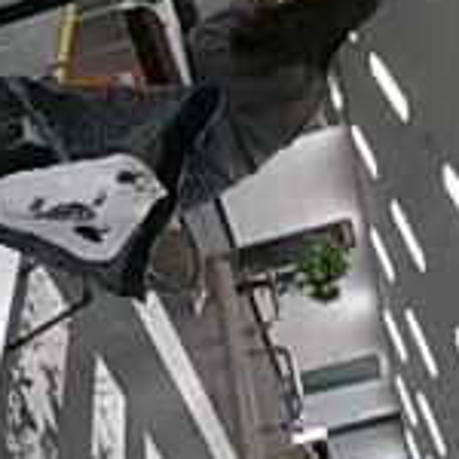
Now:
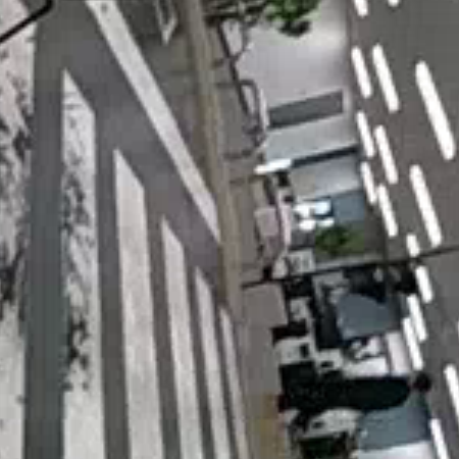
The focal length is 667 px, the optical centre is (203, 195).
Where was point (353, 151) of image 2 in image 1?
[395, 418]
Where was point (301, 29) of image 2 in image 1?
[331, 295]
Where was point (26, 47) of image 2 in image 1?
[61, 334]
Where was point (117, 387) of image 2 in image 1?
out of view
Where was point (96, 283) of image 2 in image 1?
out of view
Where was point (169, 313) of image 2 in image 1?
out of view
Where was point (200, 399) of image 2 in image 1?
out of view
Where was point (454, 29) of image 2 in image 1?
out of view
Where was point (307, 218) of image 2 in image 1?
out of view
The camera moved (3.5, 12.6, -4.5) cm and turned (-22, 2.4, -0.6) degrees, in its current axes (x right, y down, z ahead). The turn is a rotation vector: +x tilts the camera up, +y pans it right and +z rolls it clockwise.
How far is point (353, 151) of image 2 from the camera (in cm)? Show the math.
In image 1: (395, 418)
Lens distortion: small
Without the rotation = (395, 418) rotated by (22, -2.4, 0.6) degrees = (355, 155)
Parallax in y = 155 - 151 = 4 px, too small to triangulate
Depth ~ 994.4 cm
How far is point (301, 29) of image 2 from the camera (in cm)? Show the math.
In image 1: (331, 295)
Lens distortion: small
Without the rotation = (331, 295) rotated by (22, -2.4, 0.6) degrees = (304, 37)
Parallax in y = 37 - 29 = 8 px, too small to triangulate
Depth ~ 887.3 cm
